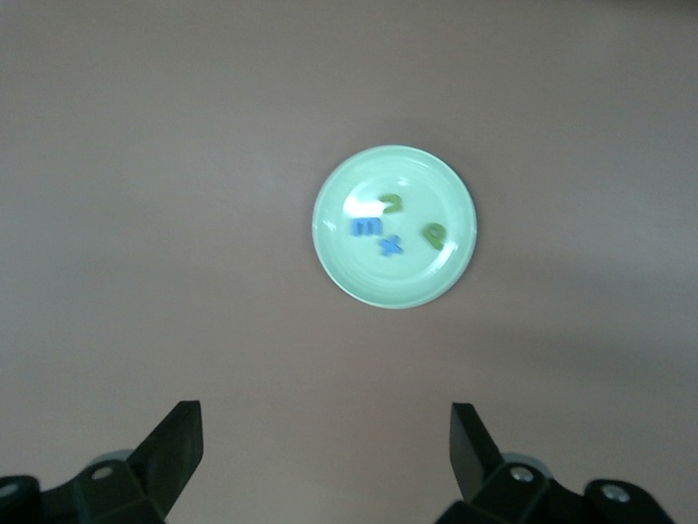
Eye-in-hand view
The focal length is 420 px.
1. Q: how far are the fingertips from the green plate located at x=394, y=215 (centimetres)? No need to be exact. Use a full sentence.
From the end effector fingertips to the green plate it is 40 centimeters.
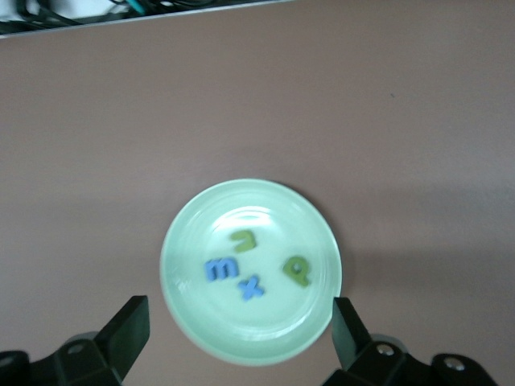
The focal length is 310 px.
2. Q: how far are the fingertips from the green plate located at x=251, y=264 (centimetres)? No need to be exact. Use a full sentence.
From the end effector fingertips to the green plate it is 19 centimeters.
